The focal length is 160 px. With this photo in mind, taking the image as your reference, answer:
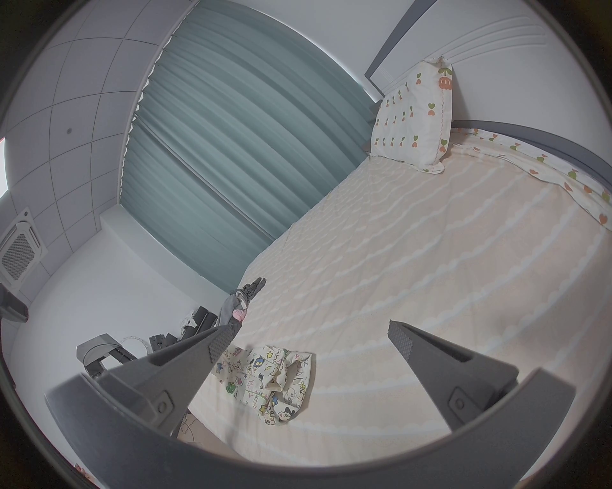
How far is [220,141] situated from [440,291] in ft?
6.191

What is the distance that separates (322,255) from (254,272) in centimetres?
88.5

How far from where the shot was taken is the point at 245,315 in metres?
0.888

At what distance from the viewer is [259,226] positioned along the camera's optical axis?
6.056 feet

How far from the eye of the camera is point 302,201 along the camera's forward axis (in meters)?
1.628

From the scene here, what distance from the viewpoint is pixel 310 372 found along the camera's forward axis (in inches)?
12.89

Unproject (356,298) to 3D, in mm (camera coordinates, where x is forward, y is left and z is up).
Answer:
(378, -122, -130)

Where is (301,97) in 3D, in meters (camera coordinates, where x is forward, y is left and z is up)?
(1.091, 0.038, 1.227)

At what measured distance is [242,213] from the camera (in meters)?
1.769

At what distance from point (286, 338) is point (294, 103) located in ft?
5.304

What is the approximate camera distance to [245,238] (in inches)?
77.71

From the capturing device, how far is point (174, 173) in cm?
154.7

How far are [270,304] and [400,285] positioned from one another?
58.4 centimetres

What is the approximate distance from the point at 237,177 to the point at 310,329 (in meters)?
1.617

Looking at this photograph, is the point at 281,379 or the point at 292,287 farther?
the point at 292,287

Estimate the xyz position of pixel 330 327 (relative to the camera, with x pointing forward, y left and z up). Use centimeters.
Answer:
(37.8, -6.2, -20.1)

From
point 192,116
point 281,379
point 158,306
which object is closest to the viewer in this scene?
point 281,379

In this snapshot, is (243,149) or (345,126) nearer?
(345,126)

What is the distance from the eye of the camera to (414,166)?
1.708 feet

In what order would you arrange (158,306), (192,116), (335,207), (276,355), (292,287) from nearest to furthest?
1. (276,355)
2. (292,287)
3. (335,207)
4. (192,116)
5. (158,306)

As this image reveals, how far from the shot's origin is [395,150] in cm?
60.7

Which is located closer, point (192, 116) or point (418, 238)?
point (418, 238)

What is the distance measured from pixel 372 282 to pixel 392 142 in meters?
0.657
